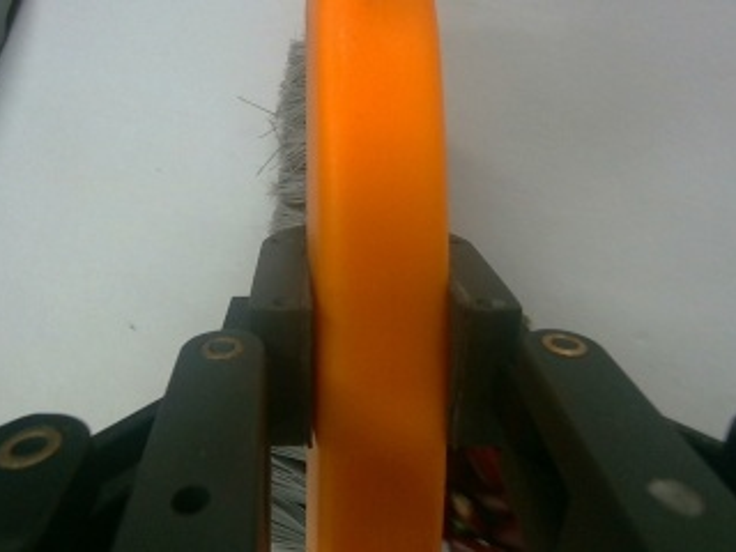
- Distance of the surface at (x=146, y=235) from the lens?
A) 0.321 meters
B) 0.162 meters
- B)
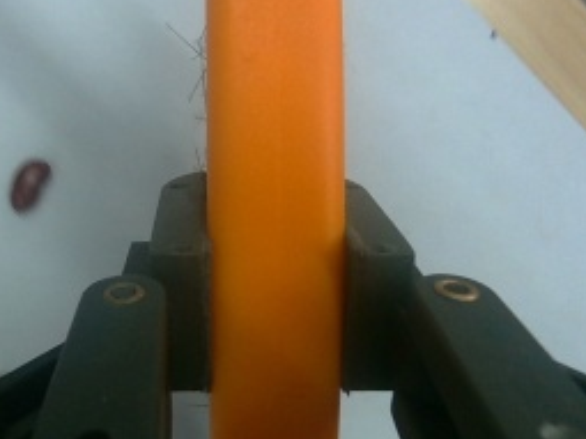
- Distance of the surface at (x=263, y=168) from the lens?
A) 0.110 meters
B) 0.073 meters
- B)
